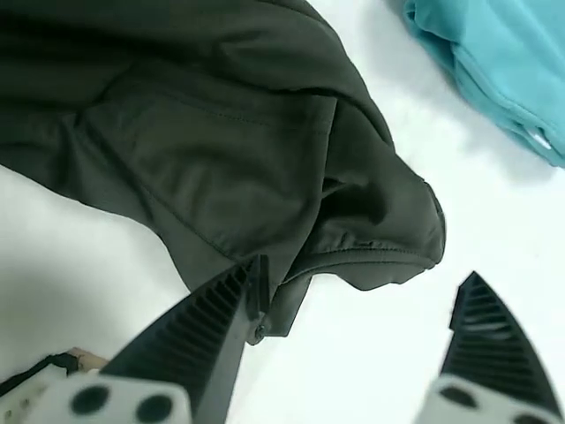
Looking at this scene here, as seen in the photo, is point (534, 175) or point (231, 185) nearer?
point (231, 185)

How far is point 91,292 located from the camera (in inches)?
8.85

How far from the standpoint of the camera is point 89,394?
0.237 feet

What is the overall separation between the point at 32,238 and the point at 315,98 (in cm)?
16.8

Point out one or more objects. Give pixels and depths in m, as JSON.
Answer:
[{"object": "dark shirt", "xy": [221, 132], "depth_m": 0.204}, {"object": "teal shirt", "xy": [503, 63], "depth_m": 0.219}]

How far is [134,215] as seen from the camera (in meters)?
0.212

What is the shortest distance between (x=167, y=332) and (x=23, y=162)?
0.537 ft

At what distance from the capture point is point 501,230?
0.273m

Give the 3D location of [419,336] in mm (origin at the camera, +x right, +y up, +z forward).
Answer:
(88, -85, 273)

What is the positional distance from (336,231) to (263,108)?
0.245 ft

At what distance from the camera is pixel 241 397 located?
0.253 meters

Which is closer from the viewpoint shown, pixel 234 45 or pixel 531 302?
pixel 234 45

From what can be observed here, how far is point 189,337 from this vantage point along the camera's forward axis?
0.304 feet

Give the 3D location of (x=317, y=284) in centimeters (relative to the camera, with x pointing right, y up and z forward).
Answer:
(1.7, -4.6, 25.2)

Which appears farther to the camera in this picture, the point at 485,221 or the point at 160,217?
the point at 485,221

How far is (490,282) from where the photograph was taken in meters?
0.278

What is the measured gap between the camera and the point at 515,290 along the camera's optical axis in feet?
0.929

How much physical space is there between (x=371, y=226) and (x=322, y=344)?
96mm
